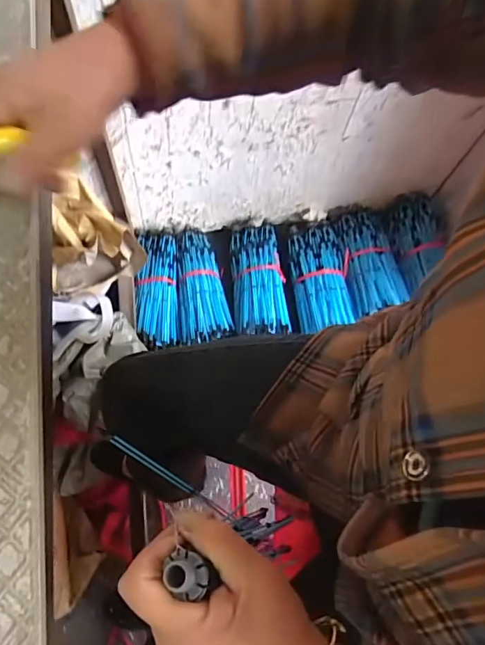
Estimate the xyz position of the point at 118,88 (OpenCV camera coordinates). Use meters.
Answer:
(-0.079, -0.135, 0.271)

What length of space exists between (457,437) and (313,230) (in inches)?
38.40

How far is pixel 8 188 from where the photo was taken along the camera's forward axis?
0.238 metres

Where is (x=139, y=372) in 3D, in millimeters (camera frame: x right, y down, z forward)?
(-127, 63, 496)

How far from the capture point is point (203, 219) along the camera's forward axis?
3.805 ft

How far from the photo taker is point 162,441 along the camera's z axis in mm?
499

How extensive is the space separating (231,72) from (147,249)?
81.8 cm

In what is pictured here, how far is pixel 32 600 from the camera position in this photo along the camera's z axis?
0.774 ft

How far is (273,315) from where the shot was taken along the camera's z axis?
1.023 metres

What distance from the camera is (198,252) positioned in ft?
3.564

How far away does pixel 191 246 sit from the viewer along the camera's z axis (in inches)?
43.34

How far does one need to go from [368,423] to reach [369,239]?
2.916 feet

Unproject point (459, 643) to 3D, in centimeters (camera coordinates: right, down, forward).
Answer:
(10.0, 15.7, 22.2)

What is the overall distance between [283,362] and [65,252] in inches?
20.37

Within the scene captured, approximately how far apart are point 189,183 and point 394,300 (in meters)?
0.513

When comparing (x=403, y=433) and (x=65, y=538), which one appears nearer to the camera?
(x=403, y=433)

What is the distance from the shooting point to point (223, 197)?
1.093m

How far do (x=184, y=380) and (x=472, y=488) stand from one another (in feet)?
1.147

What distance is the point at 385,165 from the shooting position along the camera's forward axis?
112.4 cm
